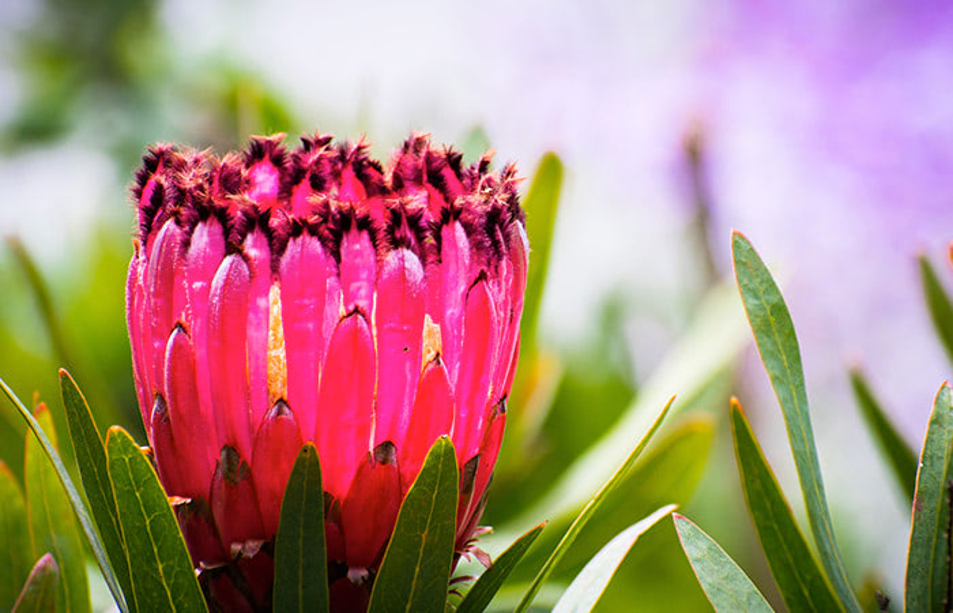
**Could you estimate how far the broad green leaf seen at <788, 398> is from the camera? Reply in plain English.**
That's 22.7 centimeters.

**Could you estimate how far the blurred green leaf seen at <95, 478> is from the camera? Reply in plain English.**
That's 21.7 centimeters.

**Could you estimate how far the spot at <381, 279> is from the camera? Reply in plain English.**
That's 21.0 centimeters.

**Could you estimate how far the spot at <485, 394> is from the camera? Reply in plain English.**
That's 22.2 centimeters.

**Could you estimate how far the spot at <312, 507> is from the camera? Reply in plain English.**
That's 20.2 centimeters.

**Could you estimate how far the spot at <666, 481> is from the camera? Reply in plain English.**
That's 29.6 centimeters.

